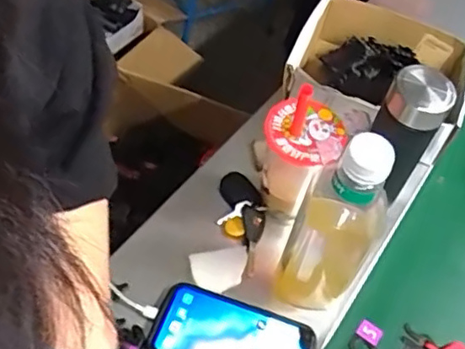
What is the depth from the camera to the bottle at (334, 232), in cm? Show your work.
Edge pixels: (377, 133), (304, 308)
True span across the view ≈ 18.6 cm
Span in pixels = √((377 − 304)² + (308 − 133)²) = 190 px
Focal length ≈ 570 px
Depth = focal length × true span ÷ span in pixels = 570 × 18.6 ÷ 190 = 55.8 cm
